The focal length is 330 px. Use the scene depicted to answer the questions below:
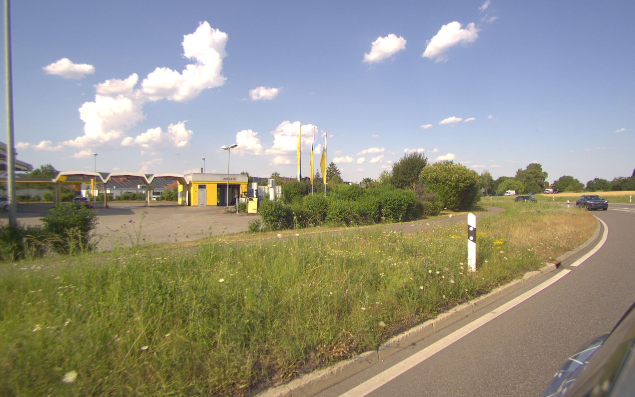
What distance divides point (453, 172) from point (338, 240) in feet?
74.5

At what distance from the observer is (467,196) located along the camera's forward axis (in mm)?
28932

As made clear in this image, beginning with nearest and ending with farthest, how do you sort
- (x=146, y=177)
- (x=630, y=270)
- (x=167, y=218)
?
(x=630, y=270)
(x=167, y=218)
(x=146, y=177)

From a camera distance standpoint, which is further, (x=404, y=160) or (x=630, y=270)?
(x=404, y=160)

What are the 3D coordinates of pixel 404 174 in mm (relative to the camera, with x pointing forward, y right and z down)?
(61657, 16083, -4261)

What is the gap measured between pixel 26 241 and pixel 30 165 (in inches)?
2156

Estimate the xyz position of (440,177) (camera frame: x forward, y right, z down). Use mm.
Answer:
(26941, 9900, -1658)

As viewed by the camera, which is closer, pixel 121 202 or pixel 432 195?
pixel 432 195

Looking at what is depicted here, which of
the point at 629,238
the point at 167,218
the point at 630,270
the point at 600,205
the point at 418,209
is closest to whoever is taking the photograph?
the point at 630,270

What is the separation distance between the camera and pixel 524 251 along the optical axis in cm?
708

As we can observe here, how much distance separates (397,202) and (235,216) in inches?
535

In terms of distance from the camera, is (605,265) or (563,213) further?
(563,213)

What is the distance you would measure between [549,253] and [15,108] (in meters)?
13.0

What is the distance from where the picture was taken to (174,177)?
46525 mm

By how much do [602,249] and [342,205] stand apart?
9.34 meters

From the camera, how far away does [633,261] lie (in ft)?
25.0

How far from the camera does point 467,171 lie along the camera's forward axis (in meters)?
27.3

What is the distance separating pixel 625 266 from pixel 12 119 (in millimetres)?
14257

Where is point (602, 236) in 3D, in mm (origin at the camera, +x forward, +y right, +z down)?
(12139, 10277, 1324)

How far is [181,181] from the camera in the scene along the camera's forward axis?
47.3 meters

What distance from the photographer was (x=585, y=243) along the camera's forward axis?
968cm

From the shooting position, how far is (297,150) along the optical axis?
37.2m

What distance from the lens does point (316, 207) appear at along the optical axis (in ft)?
52.1
